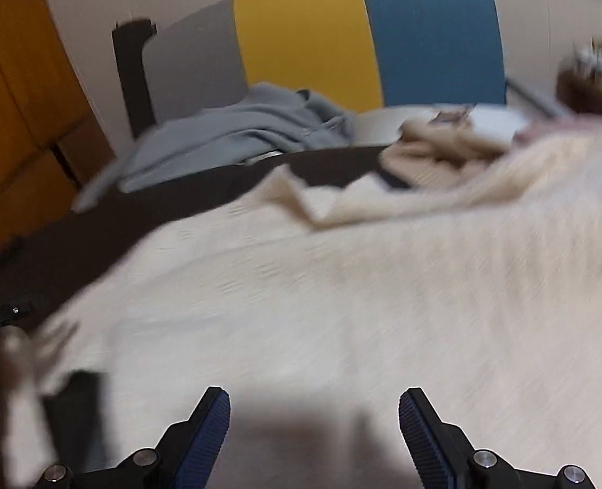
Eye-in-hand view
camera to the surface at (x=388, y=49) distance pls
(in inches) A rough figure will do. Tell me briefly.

The distance between the lens and the surface at (x=388, y=49) is 30 in.

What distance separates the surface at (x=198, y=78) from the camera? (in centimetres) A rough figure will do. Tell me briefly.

The distance from the camera to the surface at (x=198, y=78) is 92 cm.

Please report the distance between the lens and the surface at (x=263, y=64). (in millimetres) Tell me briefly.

In camera coordinates, the surface at (x=263, y=64) has a depth of 858 mm.

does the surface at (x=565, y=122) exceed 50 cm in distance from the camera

Nope

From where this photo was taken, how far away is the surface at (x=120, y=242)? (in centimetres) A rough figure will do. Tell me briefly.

From the viewpoint of this photo, the surface at (x=120, y=242) is 43 cm away.

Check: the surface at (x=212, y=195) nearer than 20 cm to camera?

Nope

